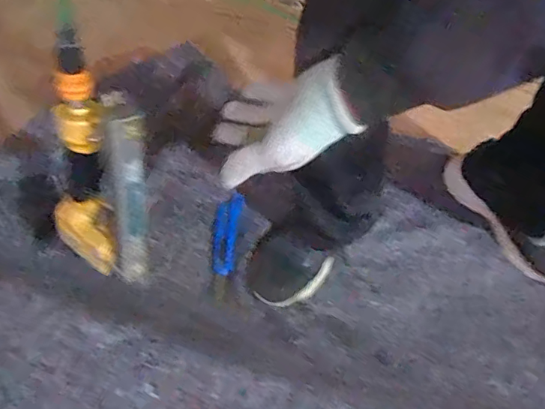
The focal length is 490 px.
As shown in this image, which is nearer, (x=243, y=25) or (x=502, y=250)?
(x=502, y=250)

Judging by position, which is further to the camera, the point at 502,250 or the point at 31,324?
the point at 502,250

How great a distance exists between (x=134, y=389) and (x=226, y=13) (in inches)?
37.44

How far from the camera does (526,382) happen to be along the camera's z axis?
705mm

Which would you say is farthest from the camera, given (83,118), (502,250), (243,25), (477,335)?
(243,25)

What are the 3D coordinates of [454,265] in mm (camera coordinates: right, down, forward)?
(303, 101, 815)

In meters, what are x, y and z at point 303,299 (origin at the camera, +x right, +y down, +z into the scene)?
(0.049, 0.148, 0.756)

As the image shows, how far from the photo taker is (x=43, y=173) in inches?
32.02

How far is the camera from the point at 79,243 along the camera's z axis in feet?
1.615

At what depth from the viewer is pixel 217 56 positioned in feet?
3.780

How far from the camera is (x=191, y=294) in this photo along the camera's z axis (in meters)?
0.748

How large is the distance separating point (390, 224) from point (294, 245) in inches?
7.67

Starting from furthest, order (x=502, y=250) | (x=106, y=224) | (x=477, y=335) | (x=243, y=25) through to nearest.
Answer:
1. (x=243, y=25)
2. (x=502, y=250)
3. (x=477, y=335)
4. (x=106, y=224)

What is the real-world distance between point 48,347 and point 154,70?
607 millimetres

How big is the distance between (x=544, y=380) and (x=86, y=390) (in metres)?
0.634

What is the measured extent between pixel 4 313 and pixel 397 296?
21.87 inches

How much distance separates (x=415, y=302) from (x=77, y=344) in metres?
0.509

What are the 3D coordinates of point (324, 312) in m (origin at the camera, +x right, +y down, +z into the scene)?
(0.078, 0.164, 0.741)

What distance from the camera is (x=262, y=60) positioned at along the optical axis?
115.7 cm

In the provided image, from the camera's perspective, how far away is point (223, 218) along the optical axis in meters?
0.817

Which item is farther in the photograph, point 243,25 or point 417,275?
point 243,25

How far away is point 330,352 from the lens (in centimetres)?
67.2

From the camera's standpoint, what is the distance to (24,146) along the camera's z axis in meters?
0.779
